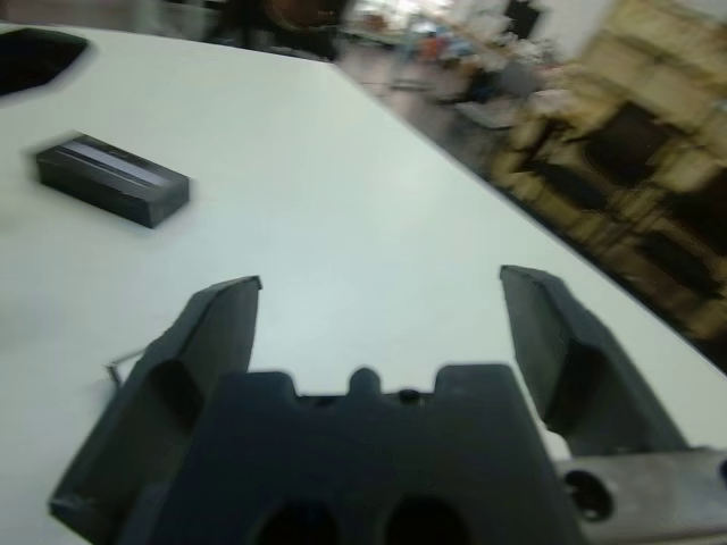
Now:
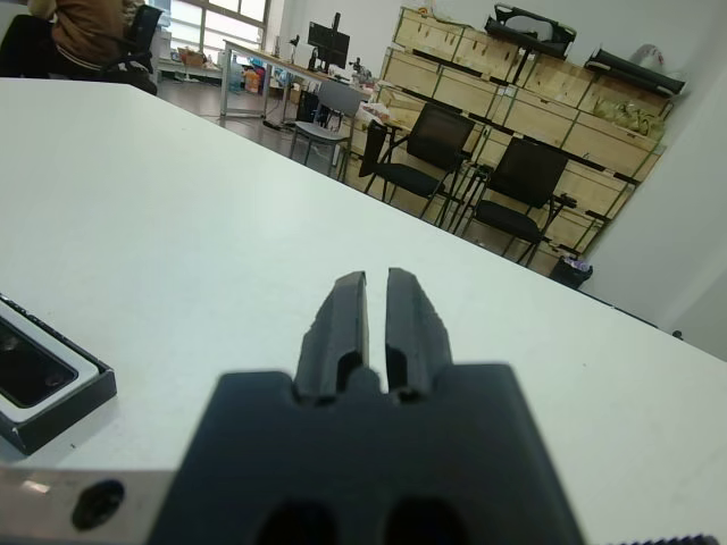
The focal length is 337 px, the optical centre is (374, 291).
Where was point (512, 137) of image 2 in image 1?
[714, 163]
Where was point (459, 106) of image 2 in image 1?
[658, 111]
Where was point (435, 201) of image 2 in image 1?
[588, 217]
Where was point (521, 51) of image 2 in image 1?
out of view
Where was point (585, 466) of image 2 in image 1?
out of view
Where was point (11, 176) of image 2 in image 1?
[222, 167]
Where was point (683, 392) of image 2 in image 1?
out of view
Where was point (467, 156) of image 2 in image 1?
[647, 172]
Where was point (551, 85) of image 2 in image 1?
out of view
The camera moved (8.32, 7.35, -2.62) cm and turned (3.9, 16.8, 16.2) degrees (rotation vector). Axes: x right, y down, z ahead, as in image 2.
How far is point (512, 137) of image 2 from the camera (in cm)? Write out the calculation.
Match in image 1: (714, 163)
Lens distortion: too large to triangulate
Depth by eye ≈ 213.7 cm
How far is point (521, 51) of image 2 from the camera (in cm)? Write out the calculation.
Match in image 1: out of view, so can't triangulate
Depth by eye ≈ 216.7 cm
